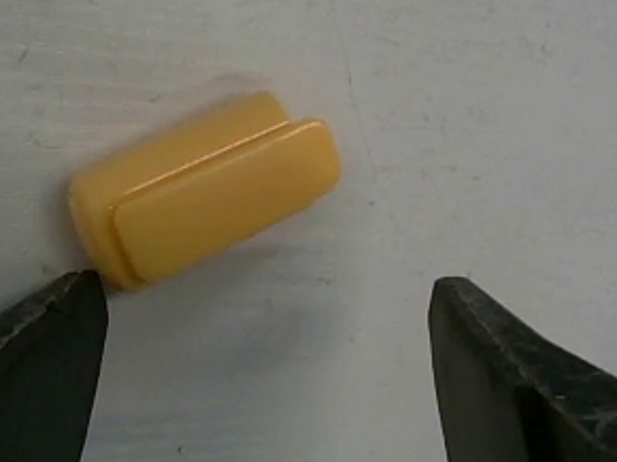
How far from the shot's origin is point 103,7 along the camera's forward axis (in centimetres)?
13.8

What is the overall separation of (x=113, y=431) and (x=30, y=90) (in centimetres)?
6.8

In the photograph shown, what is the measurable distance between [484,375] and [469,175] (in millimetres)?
88

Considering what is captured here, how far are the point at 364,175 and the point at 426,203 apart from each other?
1.8 cm

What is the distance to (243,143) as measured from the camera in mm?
145

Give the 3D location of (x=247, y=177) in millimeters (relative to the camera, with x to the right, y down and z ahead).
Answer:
(-11, -9, 144)

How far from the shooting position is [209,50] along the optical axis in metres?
0.149

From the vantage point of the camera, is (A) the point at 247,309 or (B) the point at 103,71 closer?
(B) the point at 103,71

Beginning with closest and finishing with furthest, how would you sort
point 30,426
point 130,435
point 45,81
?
point 30,426, point 45,81, point 130,435

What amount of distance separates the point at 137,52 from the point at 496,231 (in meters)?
0.095

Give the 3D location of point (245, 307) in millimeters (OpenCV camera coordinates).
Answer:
(-13, 15, 169)

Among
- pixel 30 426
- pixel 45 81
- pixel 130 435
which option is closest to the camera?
pixel 30 426

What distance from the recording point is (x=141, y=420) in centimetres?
16.5

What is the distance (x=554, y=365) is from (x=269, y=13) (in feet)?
0.277

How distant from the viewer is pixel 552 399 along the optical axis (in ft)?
0.293

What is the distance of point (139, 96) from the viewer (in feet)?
0.478

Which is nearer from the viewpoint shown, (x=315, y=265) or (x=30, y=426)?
(x=30, y=426)

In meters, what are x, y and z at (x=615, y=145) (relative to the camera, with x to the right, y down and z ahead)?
(0.076, -0.021, 0.206)

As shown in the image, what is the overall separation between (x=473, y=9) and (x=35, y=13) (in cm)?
9.0

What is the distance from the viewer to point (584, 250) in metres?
0.212

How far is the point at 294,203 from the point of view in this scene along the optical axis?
15.0 centimetres

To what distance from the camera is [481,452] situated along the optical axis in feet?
0.356

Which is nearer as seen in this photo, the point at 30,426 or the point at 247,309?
the point at 30,426
